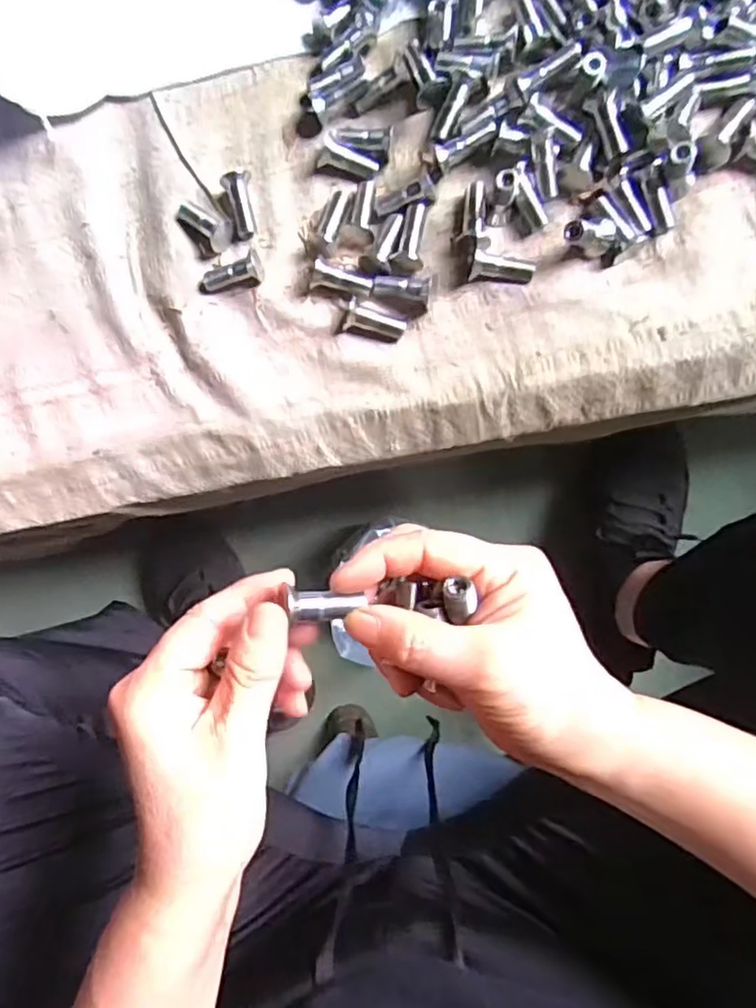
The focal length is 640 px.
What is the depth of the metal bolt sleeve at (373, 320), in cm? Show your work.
Endpoints: (342, 314), (407, 328)
Actual span ≈ 3.8 cm
Span in the image = √((407 - 342)² + (328 - 314)²) = 66 px
Distance = focal length × actual span / span in the image = 640 × 3.8 / 66 = 36.8 cm
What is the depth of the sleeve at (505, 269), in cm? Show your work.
Endpoints: (469, 265), (536, 269)
Actual span ≈ 3.7 cm
Span in the image = √((536 - 469)² + (269 - 265)²) = 67 px
Distance = focal length × actual span / span in the image = 640 × 3.7 / 67 = 35.3 cm
